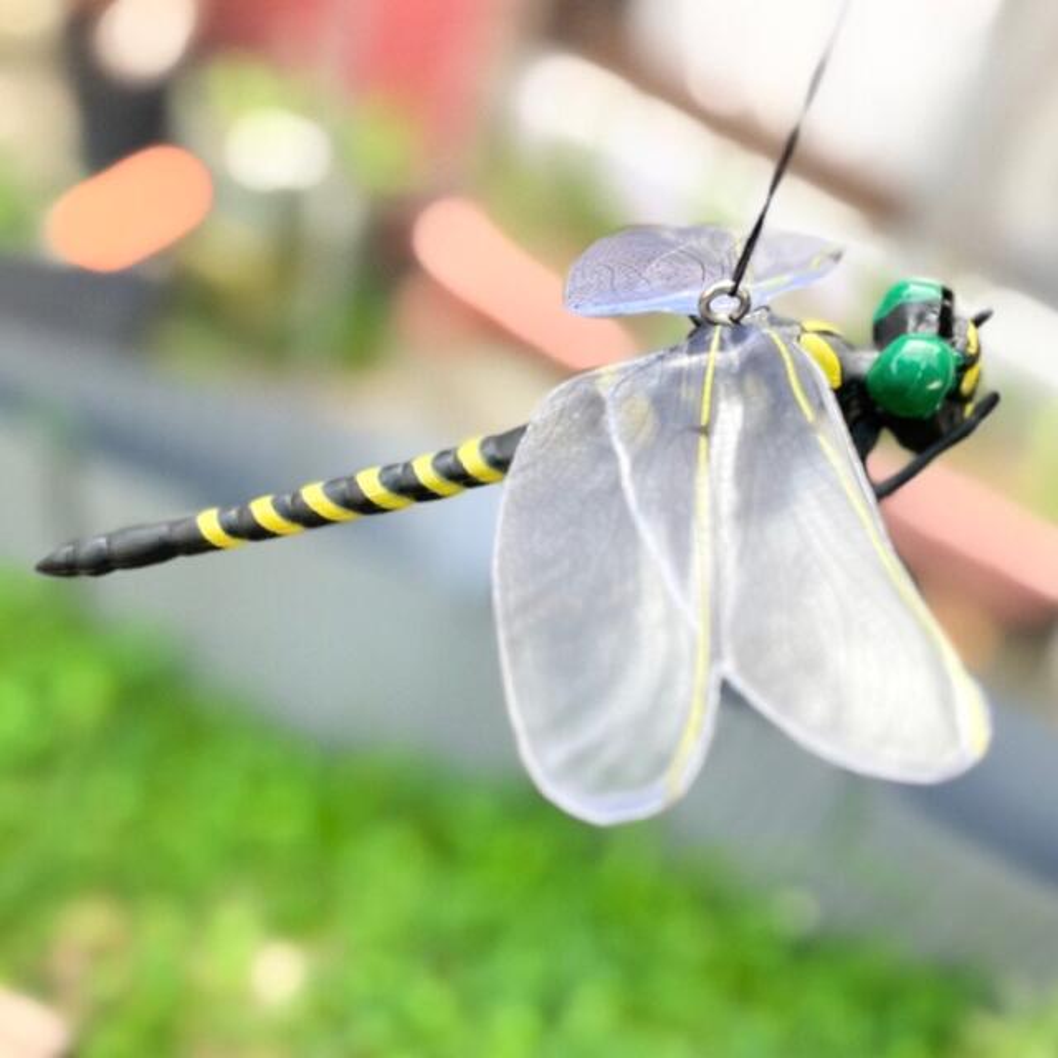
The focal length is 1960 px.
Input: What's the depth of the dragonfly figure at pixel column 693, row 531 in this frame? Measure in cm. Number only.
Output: 23.4
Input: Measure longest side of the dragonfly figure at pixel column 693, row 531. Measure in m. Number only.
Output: 0.115
